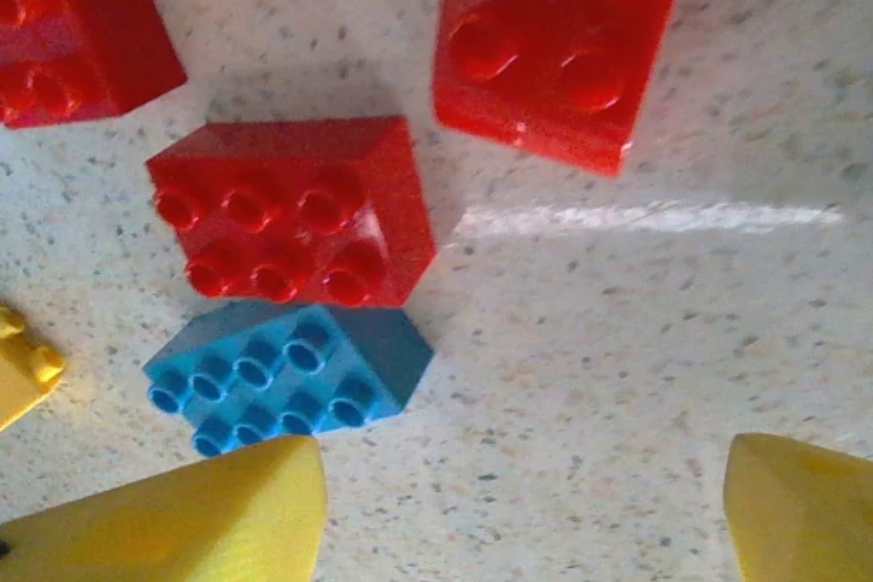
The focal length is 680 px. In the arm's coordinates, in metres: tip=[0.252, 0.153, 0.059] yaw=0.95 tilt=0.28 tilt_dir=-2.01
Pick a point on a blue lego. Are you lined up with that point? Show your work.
Blue lego: pixel (288, 375)
Going straight down, the gripper lands at: (589, 270)
Error right in the image ≈ -0.063 m
Error up in the image ≈ -0.028 m
Image right, in the arm's axes = (cos(yaw), sin(yaw)) = (cos(0.95), sin(0.95)) = (0.582, 0.813)
Image up, in the arm's axes = (-sin(yaw), cos(yaw)) = (-0.813, 0.582)
Move = error right * image right + error up * image up = -0.063 * (0.582, 0.813) + (-0.028) * (-0.813, 0.582) = (-0.014, -0.068) m
Target = tip + move = (0.252, 0.153) + (-0.014, -0.068) = (0.238, 0.085) m
Length of the move = sqrt((-0.014)^2 + (-0.068)^2) = 0.069 m
Lined up (within 0.02 m)? 0.069 >= 0.02, so no
